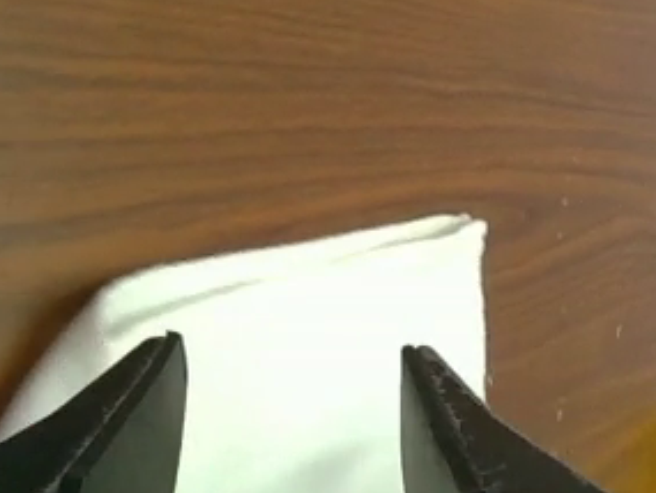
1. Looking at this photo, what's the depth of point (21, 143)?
The camera is 202 millimeters from point (21, 143).
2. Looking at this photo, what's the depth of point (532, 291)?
The camera is 427 millimeters from point (532, 291).
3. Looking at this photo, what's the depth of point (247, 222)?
The camera is 264 millimeters from point (247, 222).
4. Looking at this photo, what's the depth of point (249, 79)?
The camera is 263 millimeters from point (249, 79).
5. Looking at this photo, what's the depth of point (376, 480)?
The camera is 318 millimeters from point (376, 480).
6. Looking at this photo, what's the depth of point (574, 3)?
The camera is 464 millimeters from point (574, 3).
